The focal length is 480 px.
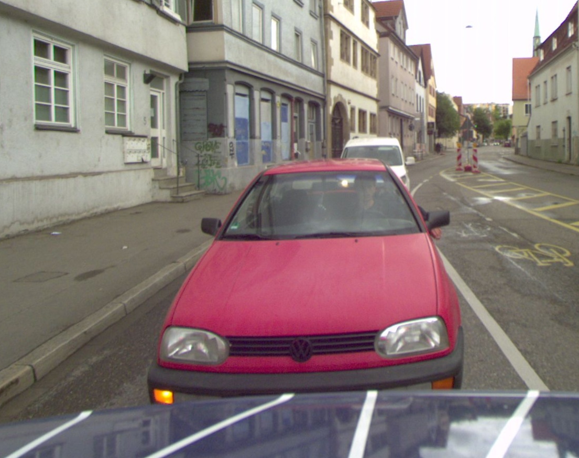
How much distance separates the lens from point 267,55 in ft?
55.6

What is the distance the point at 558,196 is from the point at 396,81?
26.2 meters

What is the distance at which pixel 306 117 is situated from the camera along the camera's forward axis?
20.9 m

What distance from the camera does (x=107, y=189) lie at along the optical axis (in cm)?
1085

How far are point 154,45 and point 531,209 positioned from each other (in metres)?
10.1

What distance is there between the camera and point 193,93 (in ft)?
47.9

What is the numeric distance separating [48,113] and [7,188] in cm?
168

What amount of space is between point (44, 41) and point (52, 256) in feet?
13.0

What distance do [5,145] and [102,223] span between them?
2606 millimetres

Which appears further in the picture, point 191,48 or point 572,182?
point 572,182

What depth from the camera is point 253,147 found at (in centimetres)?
1629

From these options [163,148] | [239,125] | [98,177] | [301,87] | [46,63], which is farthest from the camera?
[301,87]

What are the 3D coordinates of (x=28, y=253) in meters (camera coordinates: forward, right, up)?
(8.04, -3.76, -0.28)

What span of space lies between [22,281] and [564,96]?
101 feet

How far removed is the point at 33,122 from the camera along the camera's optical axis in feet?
29.4

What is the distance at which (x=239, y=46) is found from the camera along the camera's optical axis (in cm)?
1491

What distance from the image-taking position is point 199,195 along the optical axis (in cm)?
1360

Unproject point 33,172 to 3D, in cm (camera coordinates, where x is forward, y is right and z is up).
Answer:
(890, -420, 102)

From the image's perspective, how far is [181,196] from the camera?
13185 mm

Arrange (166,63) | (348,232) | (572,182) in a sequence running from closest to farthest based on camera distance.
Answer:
(348,232) → (166,63) → (572,182)

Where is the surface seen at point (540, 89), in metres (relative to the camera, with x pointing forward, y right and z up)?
(34.34, 20.16, 10.95)

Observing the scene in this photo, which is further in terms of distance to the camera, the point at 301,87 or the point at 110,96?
the point at 301,87
